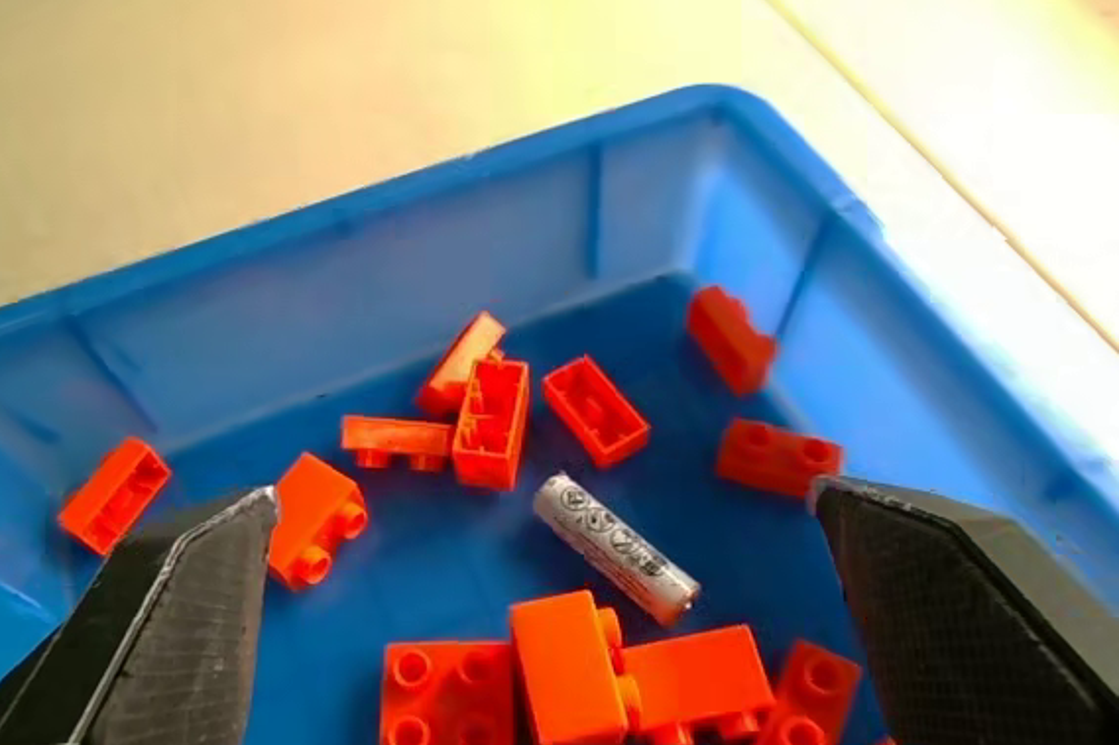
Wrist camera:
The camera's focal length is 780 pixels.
the battery estimated length = 4.6 centimeters
true width of the battery = 1.3 centimeters
